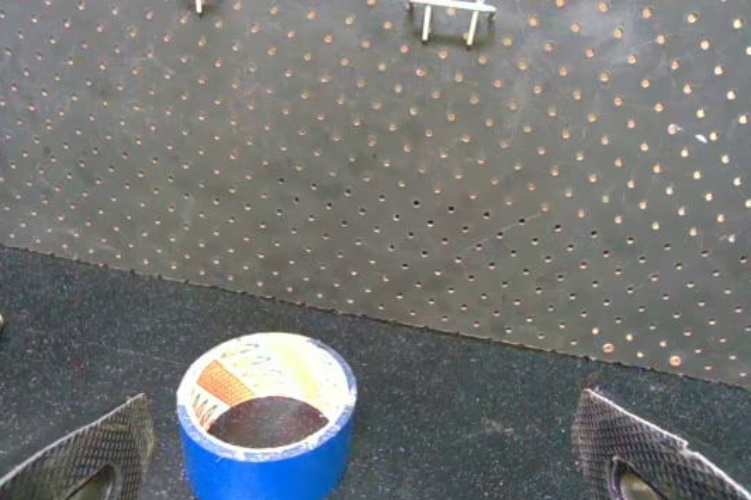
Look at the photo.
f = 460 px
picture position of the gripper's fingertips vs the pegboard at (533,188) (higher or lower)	lower
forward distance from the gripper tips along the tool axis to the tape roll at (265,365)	13.5 cm
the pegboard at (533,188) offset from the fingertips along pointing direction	23.3 cm
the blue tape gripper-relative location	left: 3.6 cm, down: 11.3 cm, forward: 6.2 cm
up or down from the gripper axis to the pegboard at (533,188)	down
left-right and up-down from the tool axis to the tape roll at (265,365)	left: 6.2 cm, down: 11.2 cm
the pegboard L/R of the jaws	right
